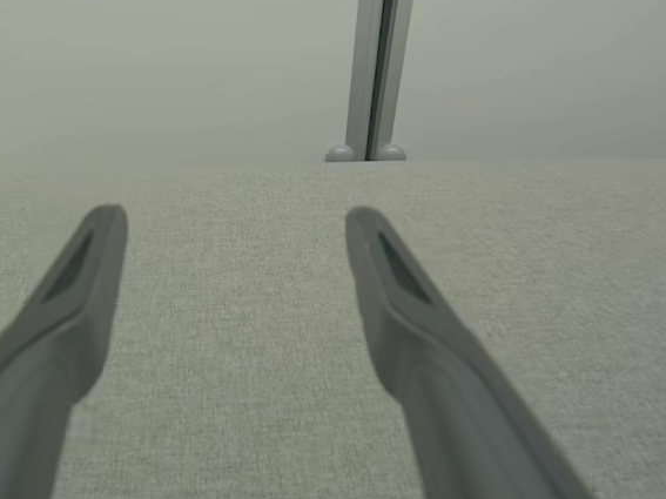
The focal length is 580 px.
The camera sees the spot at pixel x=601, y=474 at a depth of 25 centimeters.
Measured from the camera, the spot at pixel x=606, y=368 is 30 centimeters away.
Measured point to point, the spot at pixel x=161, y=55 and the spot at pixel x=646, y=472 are 66 centimeters apart.
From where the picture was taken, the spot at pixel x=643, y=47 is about 78 centimeters away.
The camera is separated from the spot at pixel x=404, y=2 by 71 centimeters.
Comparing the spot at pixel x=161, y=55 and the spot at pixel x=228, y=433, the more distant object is the spot at pixel x=161, y=55.
